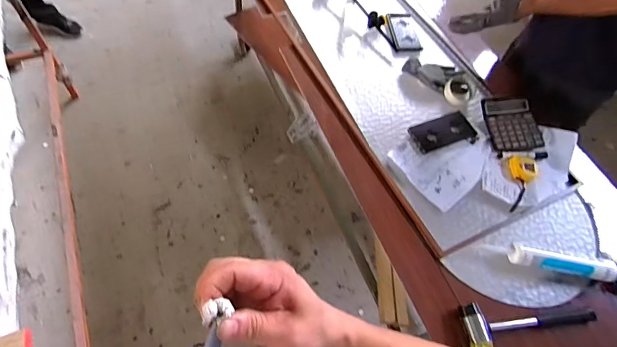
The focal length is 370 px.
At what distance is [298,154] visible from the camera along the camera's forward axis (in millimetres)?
1921

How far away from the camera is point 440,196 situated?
0.968 m

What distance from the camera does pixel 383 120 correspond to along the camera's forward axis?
3.539 ft

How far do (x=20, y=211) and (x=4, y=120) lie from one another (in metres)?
0.797

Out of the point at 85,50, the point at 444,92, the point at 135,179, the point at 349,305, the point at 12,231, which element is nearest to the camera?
the point at 12,231

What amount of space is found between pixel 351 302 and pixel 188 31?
5.797 ft

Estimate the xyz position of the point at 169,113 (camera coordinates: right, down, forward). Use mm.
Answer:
(-763, -327, 1980)

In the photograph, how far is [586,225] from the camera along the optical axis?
3.167 ft

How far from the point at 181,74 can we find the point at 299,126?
1263mm

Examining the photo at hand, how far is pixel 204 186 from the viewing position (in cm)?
177.9

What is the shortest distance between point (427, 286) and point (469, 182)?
0.316m

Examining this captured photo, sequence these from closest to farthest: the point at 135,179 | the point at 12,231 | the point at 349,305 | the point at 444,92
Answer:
the point at 12,231
the point at 444,92
the point at 349,305
the point at 135,179

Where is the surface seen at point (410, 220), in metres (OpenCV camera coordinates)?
(0.248, 0.116, 0.927)

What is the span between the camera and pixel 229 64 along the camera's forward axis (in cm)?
216.7

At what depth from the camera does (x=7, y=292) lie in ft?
2.486

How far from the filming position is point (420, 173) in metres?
1.002

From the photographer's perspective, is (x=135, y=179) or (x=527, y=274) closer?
(x=527, y=274)

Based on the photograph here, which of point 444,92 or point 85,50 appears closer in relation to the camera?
point 444,92

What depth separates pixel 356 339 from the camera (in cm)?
35.4

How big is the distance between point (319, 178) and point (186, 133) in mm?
813

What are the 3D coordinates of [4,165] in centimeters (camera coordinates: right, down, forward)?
(-78.8, -2.0, 90.8)

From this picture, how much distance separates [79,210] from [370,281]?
1315 mm

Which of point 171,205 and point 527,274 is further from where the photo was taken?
point 171,205
